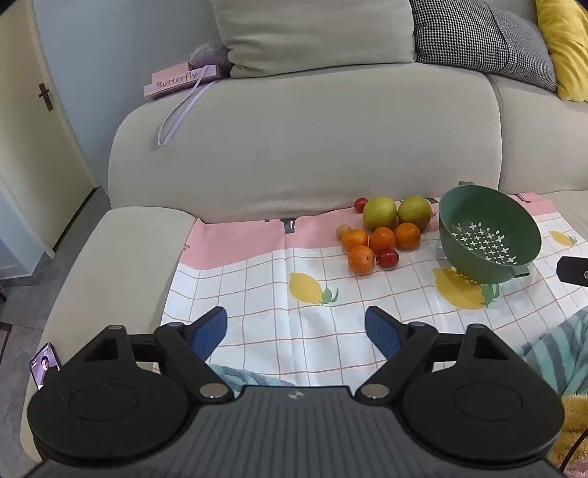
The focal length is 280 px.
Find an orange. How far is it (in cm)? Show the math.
Pixel: (360, 257)
Opposite edges: (361, 245), (361, 274)
Span in the image = 274 − 245 = 29 px
Real span ≈ 4.5 cm
Depth = focal length × real span / span in the image = 280 × 4.5 / 29 = 43.4 cm
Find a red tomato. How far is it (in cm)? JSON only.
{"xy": [388, 257], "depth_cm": 42.6}
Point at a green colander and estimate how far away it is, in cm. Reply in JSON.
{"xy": [491, 238], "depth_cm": 43.6}
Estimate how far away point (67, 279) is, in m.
0.437
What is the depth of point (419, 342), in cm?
8.3
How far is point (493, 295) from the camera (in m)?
0.362
